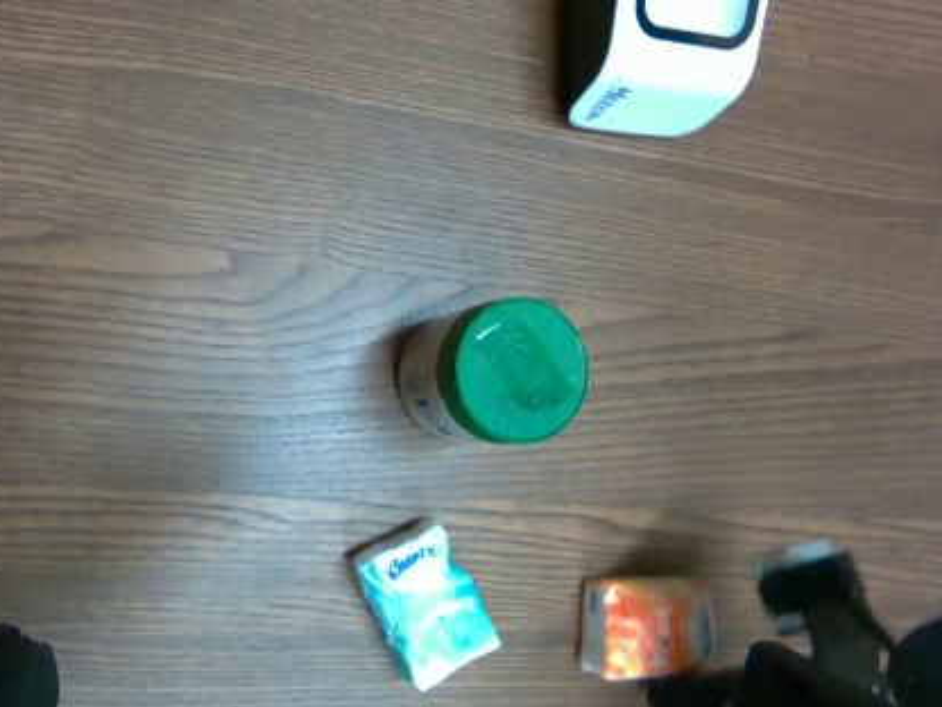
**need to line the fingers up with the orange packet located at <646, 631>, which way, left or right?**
right

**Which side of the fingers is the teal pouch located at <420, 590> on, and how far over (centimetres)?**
right 2

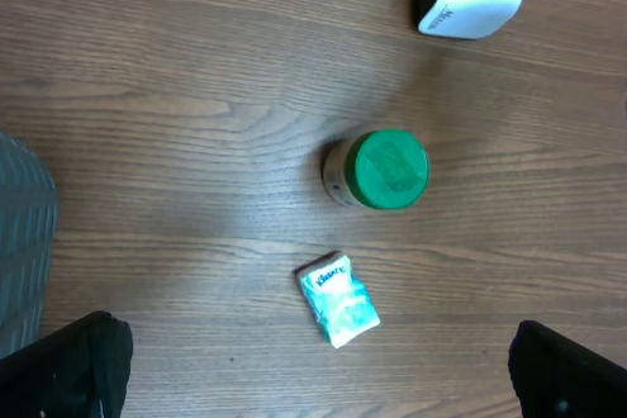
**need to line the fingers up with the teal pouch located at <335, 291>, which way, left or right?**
right

